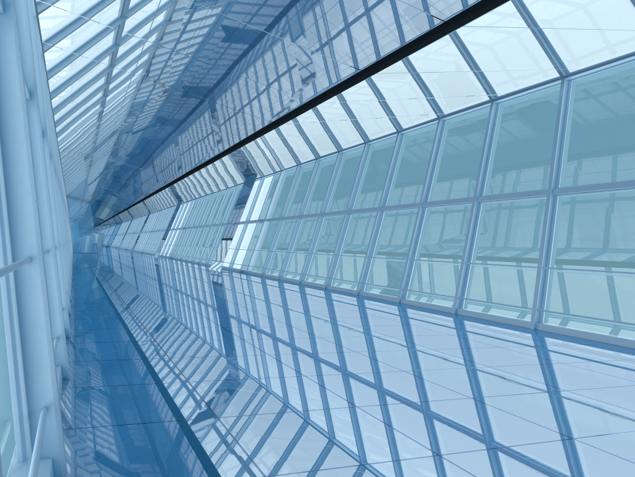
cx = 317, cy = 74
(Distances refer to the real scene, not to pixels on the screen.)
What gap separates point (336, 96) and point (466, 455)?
641 cm

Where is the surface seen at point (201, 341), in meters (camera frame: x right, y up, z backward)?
(-1.33, -3.05, -6.00)

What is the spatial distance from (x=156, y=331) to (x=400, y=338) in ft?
10.2

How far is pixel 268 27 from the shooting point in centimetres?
705

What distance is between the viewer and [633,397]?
4.35 meters

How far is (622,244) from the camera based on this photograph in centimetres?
4909

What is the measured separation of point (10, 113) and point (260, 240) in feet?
70.5

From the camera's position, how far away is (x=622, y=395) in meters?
4.40

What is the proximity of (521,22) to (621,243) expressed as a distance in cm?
5277

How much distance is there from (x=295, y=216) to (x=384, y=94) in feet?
39.6

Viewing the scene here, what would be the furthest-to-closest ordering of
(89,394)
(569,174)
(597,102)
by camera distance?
(597,102) → (569,174) → (89,394)

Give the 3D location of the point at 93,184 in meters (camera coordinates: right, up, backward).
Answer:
(-12.97, -6.35, -30.47)

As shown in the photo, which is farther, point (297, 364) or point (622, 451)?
point (297, 364)

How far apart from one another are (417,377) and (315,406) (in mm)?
1405

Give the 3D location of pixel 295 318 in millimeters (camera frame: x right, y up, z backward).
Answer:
(-352, -3893, -8401)

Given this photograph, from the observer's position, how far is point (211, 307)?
939 cm

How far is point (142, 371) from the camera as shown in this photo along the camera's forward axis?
14.7 ft

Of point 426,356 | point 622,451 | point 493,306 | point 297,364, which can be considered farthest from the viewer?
point 493,306

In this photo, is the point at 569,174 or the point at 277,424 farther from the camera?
the point at 569,174

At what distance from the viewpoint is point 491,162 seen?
1870 inches

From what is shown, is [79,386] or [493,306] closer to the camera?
[79,386]

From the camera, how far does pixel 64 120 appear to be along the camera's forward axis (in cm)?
1573

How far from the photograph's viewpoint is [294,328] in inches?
289
